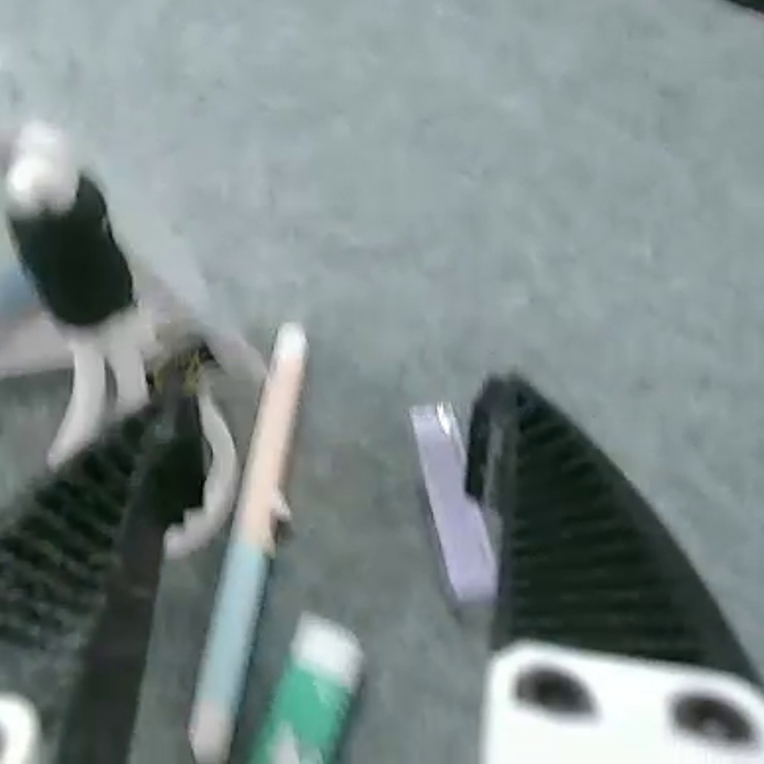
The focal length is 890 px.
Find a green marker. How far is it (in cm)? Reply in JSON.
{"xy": [310, 703], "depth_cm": 25.4}
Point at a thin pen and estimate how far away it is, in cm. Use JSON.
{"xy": [249, 526], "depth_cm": 28.1}
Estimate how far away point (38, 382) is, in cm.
31.9
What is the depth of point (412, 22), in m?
0.39
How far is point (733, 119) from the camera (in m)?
0.38
